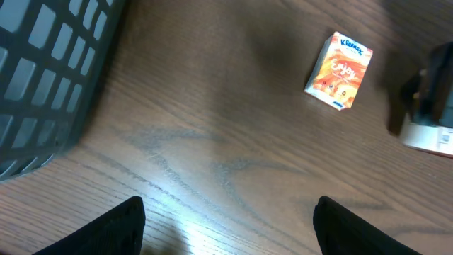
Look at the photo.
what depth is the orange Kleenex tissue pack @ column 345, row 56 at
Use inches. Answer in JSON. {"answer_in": 9.9}
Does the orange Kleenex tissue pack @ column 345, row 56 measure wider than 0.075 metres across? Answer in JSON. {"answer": false}
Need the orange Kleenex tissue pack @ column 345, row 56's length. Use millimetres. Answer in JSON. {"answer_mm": 75}
